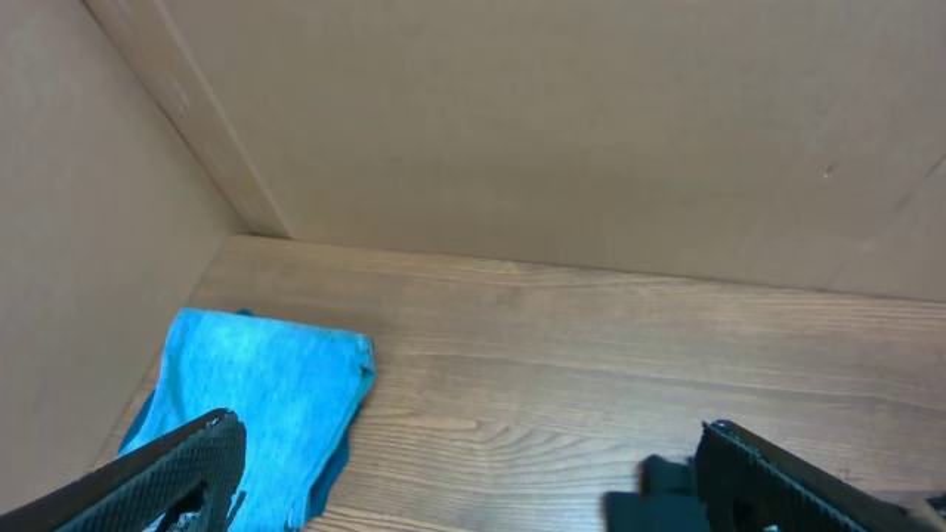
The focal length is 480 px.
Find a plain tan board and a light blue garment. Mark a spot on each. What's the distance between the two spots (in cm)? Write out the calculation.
Plain tan board: pixel (116, 215), depth ≈ 59.8 cm
Light blue garment: pixel (284, 371), depth ≈ 55.9 cm
Gap across the image ≈ 29.6 cm
Depth gap = 59.8 − 55.9 = 3.9 cm
Straight-line distance = √(gap across the image² + depth gap²) = √(29.6² + 3.9²) = 29.9 cm
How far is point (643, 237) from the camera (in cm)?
65.9
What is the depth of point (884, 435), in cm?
56.7
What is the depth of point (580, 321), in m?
0.684
